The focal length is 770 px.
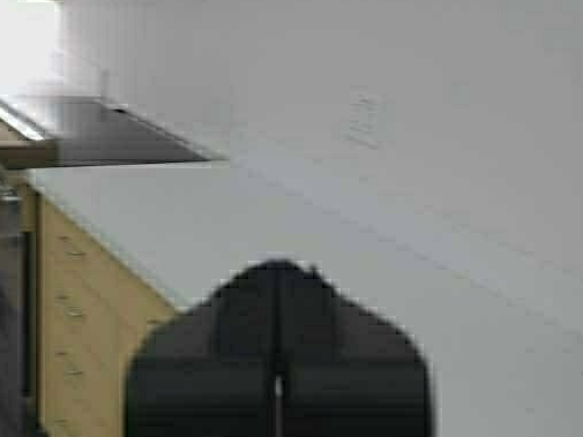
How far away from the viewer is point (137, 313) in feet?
4.591

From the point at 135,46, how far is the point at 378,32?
1074 millimetres

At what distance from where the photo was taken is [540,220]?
1.308 meters

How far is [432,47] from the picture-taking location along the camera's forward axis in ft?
4.772

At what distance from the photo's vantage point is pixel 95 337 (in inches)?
62.31

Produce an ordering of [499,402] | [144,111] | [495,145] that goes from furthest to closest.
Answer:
[144,111]
[495,145]
[499,402]

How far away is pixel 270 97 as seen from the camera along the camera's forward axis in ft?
6.132

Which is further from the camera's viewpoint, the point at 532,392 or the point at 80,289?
the point at 80,289

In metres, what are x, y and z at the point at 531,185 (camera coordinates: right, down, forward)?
(0.410, -0.057, 1.315)

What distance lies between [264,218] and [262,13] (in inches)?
21.37

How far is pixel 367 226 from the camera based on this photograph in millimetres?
1647

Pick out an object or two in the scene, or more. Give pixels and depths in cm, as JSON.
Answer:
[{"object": "pale countertop", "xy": [297, 223], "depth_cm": 162.9}]

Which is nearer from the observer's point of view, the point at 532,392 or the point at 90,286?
the point at 532,392

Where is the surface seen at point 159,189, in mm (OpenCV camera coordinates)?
(-296, -65, 1727)

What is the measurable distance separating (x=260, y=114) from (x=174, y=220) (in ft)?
1.568

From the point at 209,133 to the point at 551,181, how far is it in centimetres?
106.6

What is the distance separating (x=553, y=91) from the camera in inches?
49.76

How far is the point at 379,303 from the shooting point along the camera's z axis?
4.182 ft
